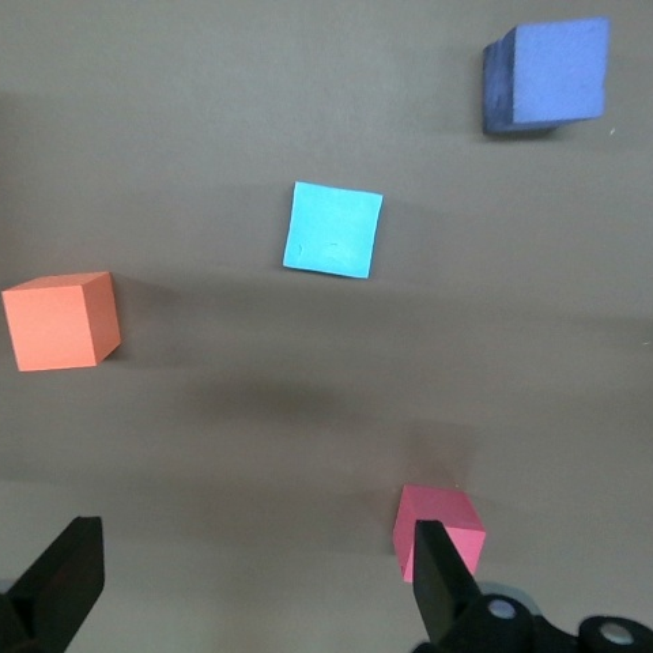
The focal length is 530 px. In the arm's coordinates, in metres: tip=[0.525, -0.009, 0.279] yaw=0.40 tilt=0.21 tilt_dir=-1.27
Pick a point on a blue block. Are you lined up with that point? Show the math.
Blue block: at (544, 71)
Where the gripper would land: (288, 304)
Error right in the image: about 0.170 m
Error up in the image: about 0.167 m
Image right, in the arm's axes = (cos(yaw), sin(yaw)) = (cos(0.40), sin(0.40)) = (0.921, 0.389)
Image up, in the arm's axes = (-sin(yaw), cos(yaw)) = (-0.389, 0.921)
Move = error right * image right + error up * image up = 0.170 * (0.921, 0.389) + 0.167 * (-0.389, 0.921) = (0.092, 0.220) m
New position = tip + move = (0.525, -0.009) + (0.092, 0.220) = (0.617, 0.211) m
Distance to move = sqrt(0.092^2 + 0.220^2) = 0.238 m
Lined up (within 0.02 m)? 0.238 >= 0.02, so no
